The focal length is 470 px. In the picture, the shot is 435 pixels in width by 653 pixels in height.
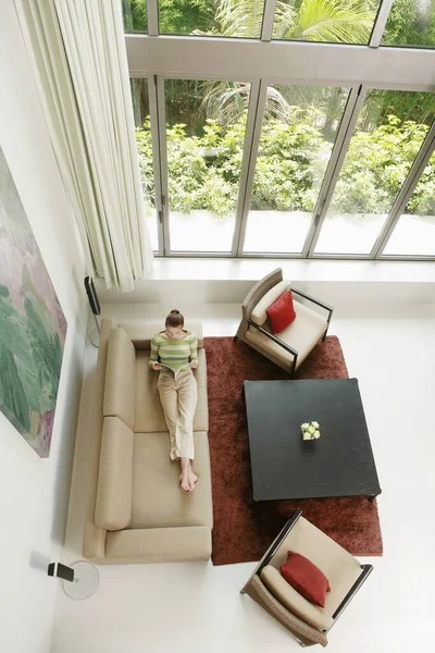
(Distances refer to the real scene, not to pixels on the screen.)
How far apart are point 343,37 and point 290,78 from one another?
1.51 feet

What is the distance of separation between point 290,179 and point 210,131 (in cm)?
95

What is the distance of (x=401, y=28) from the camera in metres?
3.49

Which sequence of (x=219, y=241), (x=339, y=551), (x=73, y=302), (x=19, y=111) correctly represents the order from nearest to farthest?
(x=19, y=111), (x=339, y=551), (x=73, y=302), (x=219, y=241)

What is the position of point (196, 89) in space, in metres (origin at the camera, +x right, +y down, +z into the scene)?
(-0.17, -1.91, 3.78)

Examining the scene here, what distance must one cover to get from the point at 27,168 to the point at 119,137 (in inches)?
34.5

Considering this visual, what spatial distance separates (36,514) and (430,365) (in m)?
4.05

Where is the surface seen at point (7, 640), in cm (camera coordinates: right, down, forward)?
(-116, 173, 257)

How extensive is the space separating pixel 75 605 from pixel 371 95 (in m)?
4.69

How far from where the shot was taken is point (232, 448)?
4305mm

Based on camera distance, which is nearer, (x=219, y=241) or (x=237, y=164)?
(x=237, y=164)

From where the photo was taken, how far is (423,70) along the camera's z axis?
3.69 m

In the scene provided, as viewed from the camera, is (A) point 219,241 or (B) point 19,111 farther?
(A) point 219,241

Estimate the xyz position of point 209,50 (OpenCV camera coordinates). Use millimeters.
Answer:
(-61, -2071, 3506)

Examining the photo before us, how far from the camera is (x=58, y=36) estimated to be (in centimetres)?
290

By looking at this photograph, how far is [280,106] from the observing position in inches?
154

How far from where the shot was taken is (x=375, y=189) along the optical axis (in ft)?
15.4

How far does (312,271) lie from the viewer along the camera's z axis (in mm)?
5250

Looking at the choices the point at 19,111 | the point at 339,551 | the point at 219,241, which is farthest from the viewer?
the point at 219,241

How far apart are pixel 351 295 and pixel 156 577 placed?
3.47 metres

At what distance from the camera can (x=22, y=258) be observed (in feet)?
8.73

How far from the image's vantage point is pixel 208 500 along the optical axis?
11.9 feet

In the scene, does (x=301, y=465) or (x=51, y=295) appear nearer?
(x=51, y=295)
